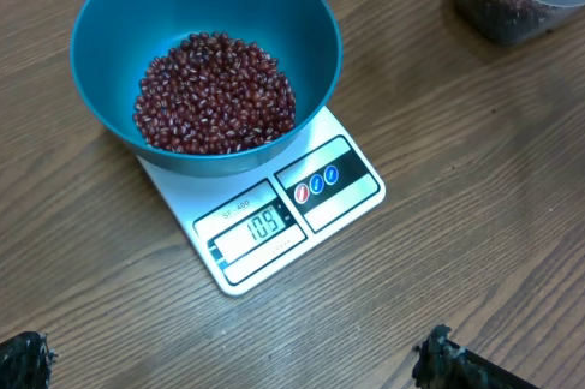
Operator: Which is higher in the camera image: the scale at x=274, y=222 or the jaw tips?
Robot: the scale at x=274, y=222
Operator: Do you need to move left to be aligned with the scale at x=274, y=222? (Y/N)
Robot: N
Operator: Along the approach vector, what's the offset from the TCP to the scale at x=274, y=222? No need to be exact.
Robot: 7 in
